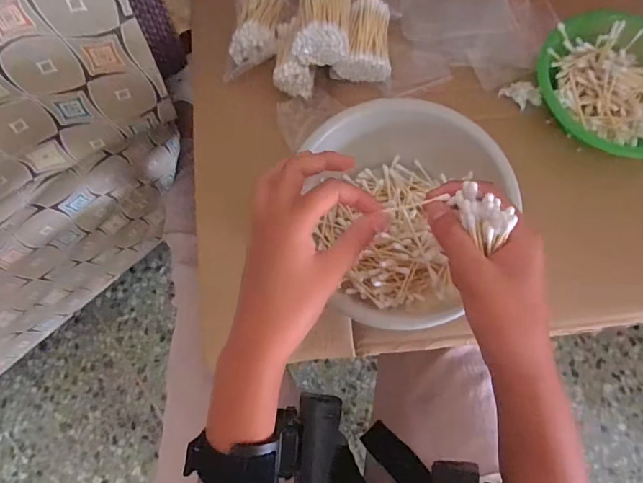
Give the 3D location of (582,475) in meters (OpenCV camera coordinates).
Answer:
(0.151, 0.135, 0.253)

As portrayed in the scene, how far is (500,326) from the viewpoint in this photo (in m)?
0.267

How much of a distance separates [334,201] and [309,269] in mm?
49

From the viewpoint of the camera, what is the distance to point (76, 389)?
825 mm

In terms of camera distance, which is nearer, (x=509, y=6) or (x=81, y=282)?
(x=509, y=6)

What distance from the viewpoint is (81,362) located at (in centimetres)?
83.7

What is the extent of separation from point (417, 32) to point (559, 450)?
16.23 inches

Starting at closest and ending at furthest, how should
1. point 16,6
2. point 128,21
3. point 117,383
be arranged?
point 16,6 → point 128,21 → point 117,383

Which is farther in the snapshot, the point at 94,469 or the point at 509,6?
the point at 94,469

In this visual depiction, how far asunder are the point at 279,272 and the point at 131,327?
680mm

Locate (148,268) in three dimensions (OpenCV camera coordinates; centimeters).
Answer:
(-35.0, 5.4, 88.1)

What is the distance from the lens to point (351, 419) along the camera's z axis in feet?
2.589

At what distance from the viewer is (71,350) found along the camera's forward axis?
2.762 ft

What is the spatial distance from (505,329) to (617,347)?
0.715 m

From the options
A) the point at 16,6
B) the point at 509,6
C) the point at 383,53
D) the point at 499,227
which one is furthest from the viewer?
the point at 509,6

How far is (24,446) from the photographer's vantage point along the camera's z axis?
804mm

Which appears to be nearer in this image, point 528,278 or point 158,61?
point 528,278

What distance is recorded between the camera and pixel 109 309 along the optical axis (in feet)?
2.825

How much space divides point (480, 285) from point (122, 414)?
2.518 ft

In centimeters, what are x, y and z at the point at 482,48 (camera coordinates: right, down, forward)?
(17.3, -20.6, 46.0)

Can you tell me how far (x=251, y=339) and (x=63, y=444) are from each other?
2.417 ft

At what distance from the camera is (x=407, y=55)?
465mm

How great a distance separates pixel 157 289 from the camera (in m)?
0.871
